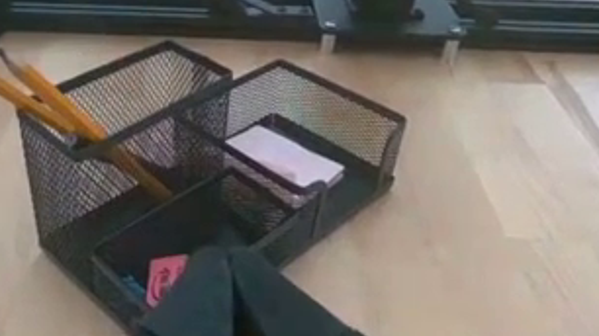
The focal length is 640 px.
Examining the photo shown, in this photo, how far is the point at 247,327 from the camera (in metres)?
0.081

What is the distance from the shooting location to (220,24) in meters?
0.575

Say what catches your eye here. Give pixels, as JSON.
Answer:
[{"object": "small red eraser", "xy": [167, 276]}]

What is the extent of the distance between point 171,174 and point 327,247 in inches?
4.04

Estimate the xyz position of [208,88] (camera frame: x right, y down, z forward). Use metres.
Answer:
(-0.047, -0.040, 0.320)

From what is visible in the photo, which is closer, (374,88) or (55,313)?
(55,313)

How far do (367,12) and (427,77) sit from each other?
0.270ft

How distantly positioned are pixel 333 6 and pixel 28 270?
0.380 m

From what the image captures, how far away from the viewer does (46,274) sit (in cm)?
33.3

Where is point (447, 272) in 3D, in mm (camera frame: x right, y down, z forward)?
(81, 60, 382)

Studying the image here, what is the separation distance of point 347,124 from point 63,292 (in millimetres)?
215

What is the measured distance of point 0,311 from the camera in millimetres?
307

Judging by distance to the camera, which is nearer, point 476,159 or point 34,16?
point 476,159

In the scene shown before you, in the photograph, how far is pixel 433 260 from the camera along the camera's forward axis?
387 millimetres

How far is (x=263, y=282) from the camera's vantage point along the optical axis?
8.9 cm

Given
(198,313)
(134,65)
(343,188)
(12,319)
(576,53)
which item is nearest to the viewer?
(198,313)

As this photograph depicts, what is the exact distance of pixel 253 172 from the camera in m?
0.360

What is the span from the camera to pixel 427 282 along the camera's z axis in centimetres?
37.4
